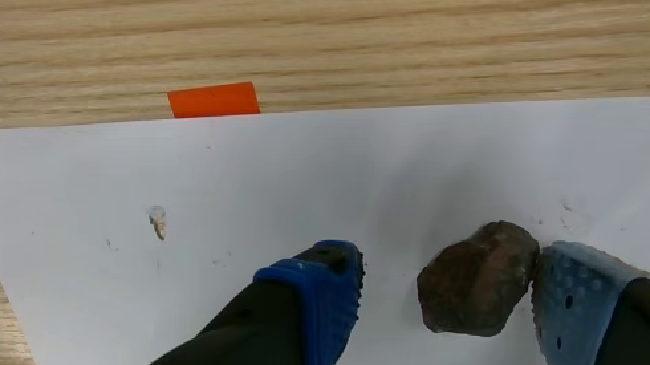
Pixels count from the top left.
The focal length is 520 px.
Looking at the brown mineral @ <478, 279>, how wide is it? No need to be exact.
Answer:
21 millimeters
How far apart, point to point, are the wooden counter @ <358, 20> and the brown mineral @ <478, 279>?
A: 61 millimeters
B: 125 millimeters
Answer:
A
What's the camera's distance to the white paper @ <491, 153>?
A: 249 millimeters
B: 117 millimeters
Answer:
B
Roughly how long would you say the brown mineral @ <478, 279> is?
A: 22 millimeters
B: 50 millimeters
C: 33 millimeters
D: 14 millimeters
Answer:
C
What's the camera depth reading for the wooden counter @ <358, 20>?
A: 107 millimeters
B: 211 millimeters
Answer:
A
